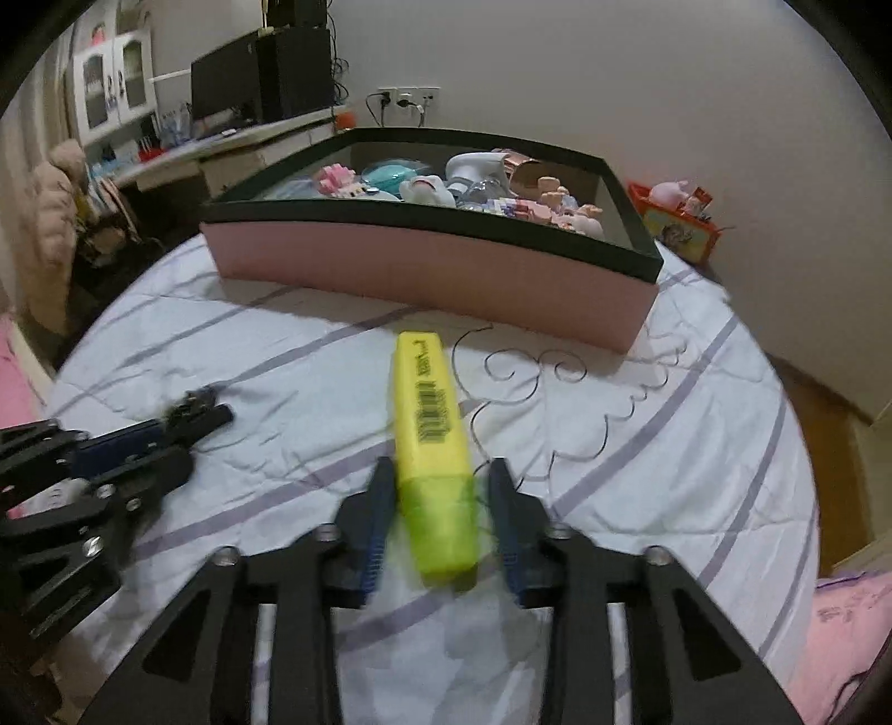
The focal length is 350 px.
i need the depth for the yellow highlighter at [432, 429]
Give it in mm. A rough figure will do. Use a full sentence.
The scene depth at the yellow highlighter at [432, 429] is 120 mm.
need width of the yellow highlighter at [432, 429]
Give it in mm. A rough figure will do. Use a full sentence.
The yellow highlighter at [432, 429] has a width of 25 mm.
